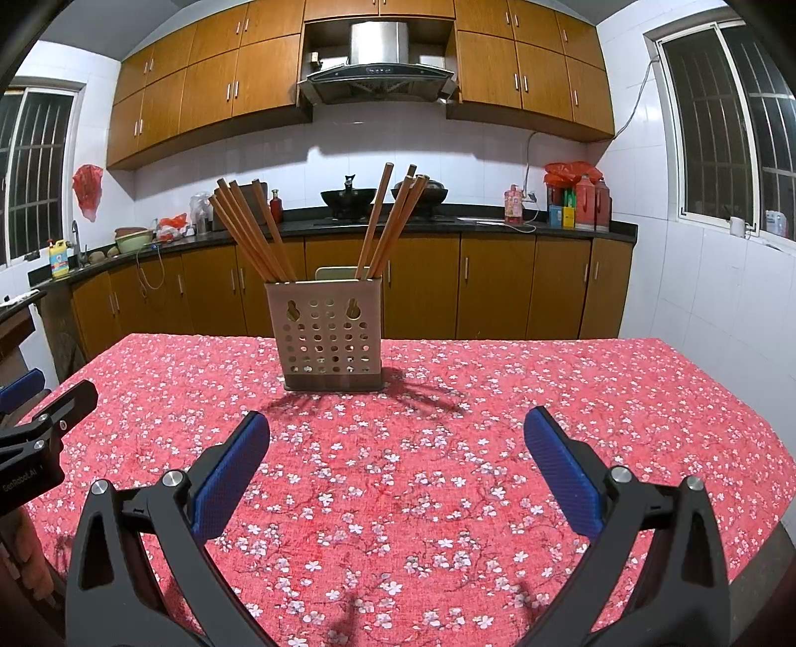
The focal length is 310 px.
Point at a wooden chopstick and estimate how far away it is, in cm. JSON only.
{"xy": [366, 246], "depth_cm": 29.6}
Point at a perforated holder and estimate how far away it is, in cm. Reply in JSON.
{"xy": [327, 324], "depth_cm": 34.1}
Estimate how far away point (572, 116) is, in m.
1.345
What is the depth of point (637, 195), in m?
1.336
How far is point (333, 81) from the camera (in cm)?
123.3
